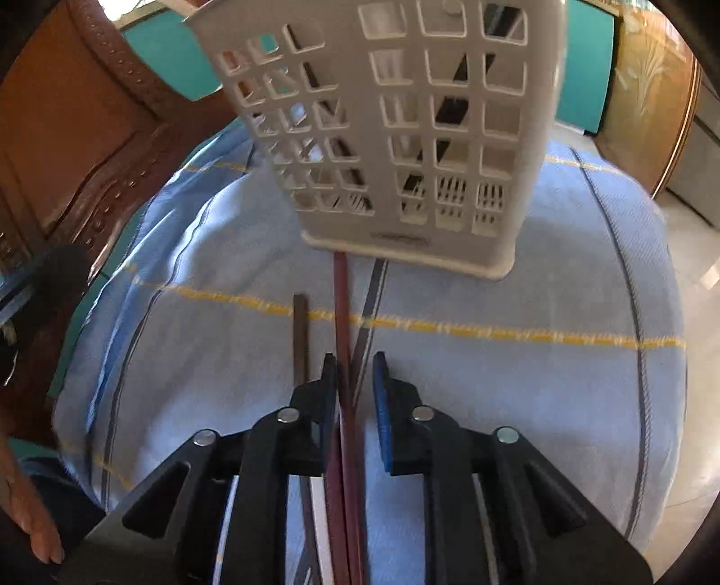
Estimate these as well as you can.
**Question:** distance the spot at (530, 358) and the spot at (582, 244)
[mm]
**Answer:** Roughly 91 mm in a straight line.

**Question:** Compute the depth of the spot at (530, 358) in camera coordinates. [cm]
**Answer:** Roughly 11.3 cm.

